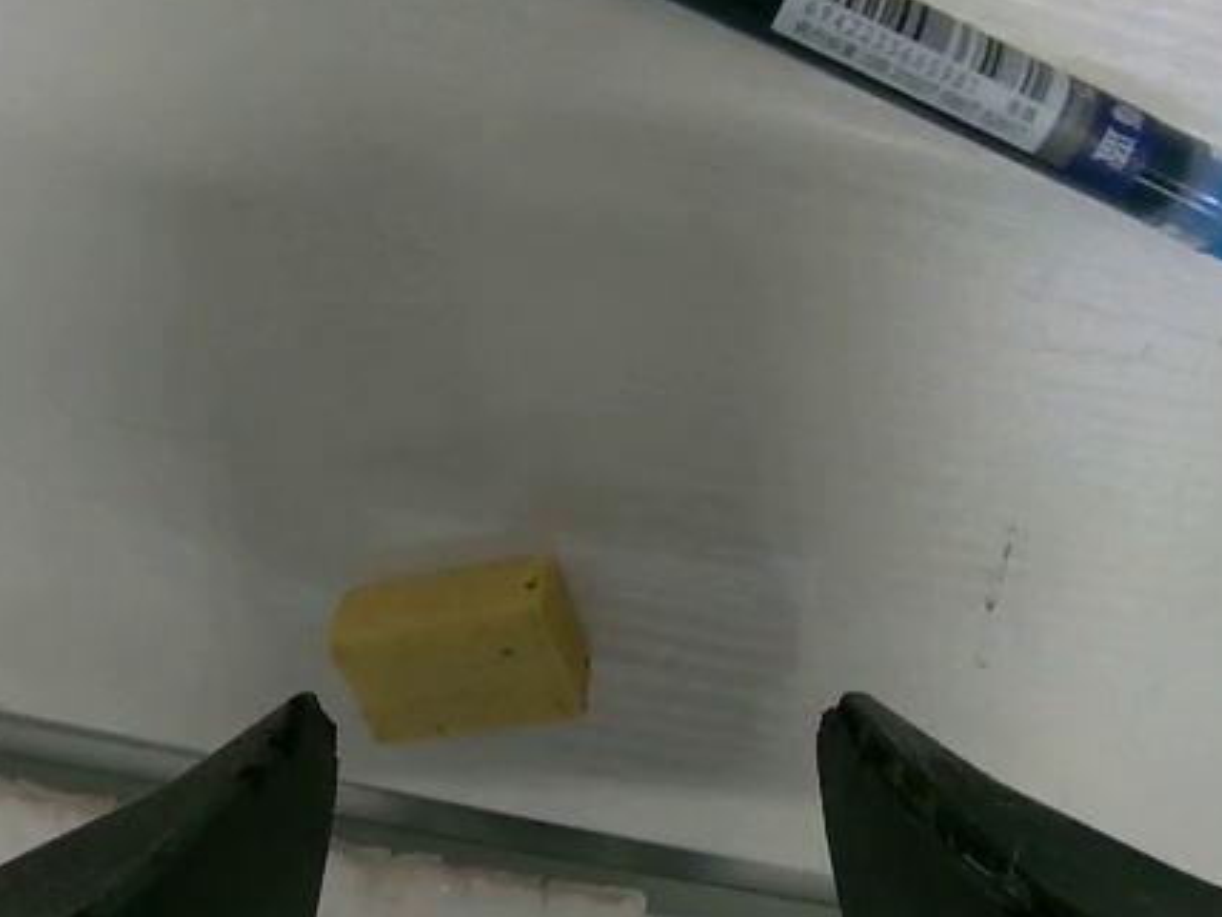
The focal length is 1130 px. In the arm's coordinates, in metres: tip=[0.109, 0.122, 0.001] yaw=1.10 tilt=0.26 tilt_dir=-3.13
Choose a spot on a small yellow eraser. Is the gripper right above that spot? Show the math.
Small yellow eraser: at (461, 647)
Where the gripper would land: (584, 653)
Offset right in the picture ≈ -0.017 m
Offset up in the picture ≈ 0.003 m
Picture right, in the arm's axes = (cos(yaw), sin(yaw)) = (cos(1.10), sin(1.10)) = (0.454, 0.891)
Picture up, in the arm's axes = (-sin(yaw), cos(yaw)) = (-0.891, 0.454)
Move = offset right × picture right + offset up × picture up = -0.017 × (0.454, 0.891) + 0.003 × (-0.891, 0.454) = (-0.010, -0.014) m
Goal = tip + move = (0.109, 0.122) + (-0.010, -0.014) = (0.099, 0.108) m
Length of the move = √((-0.010)² + (-0.014)²) = 0.017 m
Lined up (within 0.02 m)? 0.017 < 0.02, so yes
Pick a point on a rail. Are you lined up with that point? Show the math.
Rail: at (515, 832)
Where the gripper would land: (584, 653)
Offset right in the picture ≈ -0.014 m
Offset up in the picture ≈ -0.051 m
Picture right, in the arm's axes = (cos(yaw), sin(yaw)) = (cos(1.10), sin(1.10)) = (0.454, 0.891)
Picture up, in the arm's axes = (-sin(yaw), cos(yaw)) = (-0.891, 0.454)
Move = offset right × picture right + offset up × picture up = -0.014 × (0.454, 0.891) + (-0.051) × (-0.891, 0.454) = (0.039, -0.036) m
Goal = tip + move = (0.109, 0.122) + (0.039, -0.036) = (0.148, 0.086) m
Length of the move = √(0.039² + (-0.036)²) = 0.053 m
Lined up (within 0.02 m)? 0.053 ≥ 0.02, so no
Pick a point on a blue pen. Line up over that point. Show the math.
Blue pen: at (860, 18)
Where the gripper would land: (584, 653)
Offset right in the picture ≈ 0.028 m
Offset up in the picture ≈ 0.083 m
Picture right, in the arm's axes = (cos(yaw), sin(yaw)) = (cos(1.10), sin(1.10)) = (0.454, 0.891)
Picture up, in the arm's axes = (-sin(yaw), cos(yaw)) = (-0.891, 0.454)
Move = offset right × picture right + offset up × picture up = 0.028 × (0.454, 0.891) + 0.083 × (-0.891, 0.454) = (-0.061, 0.063) m
Goal = tip + move = (0.109, 0.122) + (-0.061, 0.063) = (0.048, 0.185) m
Length of the move = √((-0.061)² + 0.063²) = 0.088 m
Lined up to begin with (within 0.02 m)? 0.088 ≥ 0.02, so no
